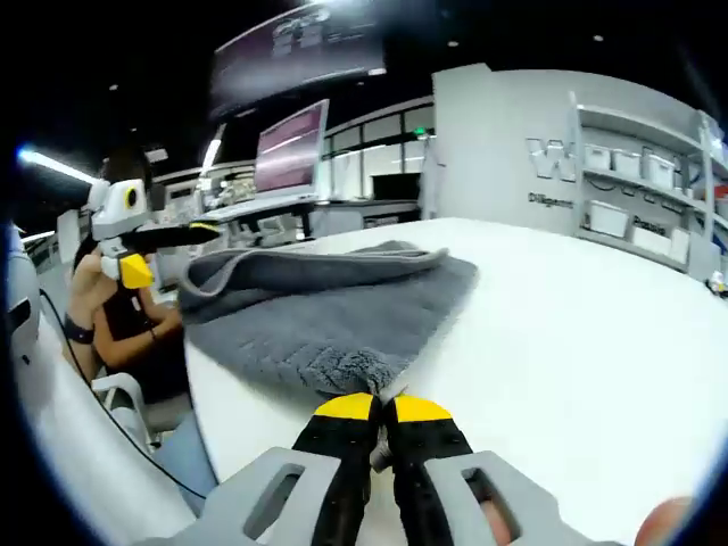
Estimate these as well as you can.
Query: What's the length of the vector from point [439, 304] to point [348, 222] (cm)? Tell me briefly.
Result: Point [439, 304] and point [348, 222] sit about 226.1 centimeters from each other.
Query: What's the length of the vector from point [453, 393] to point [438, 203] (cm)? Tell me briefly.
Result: Point [453, 393] and point [438, 203] sit about 290.6 centimeters from each other.
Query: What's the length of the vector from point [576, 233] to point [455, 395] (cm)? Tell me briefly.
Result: Point [576, 233] and point [455, 395] sit about 220.1 centimeters from each other.
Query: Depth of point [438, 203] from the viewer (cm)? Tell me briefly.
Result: The range from the camera to point [438, 203] is 276.5 centimeters.
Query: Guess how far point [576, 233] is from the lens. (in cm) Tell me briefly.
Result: The distance between the lens and point [576, 233] is 149.6 centimeters.
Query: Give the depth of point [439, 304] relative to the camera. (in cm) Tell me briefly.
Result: In camera coordinates, point [439, 304] has a depth of 26.3 centimeters.
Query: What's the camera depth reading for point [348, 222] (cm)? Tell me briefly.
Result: Measured from the camera, point [348, 222] is 240.6 centimeters away.
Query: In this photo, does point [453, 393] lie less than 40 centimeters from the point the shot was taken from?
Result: yes
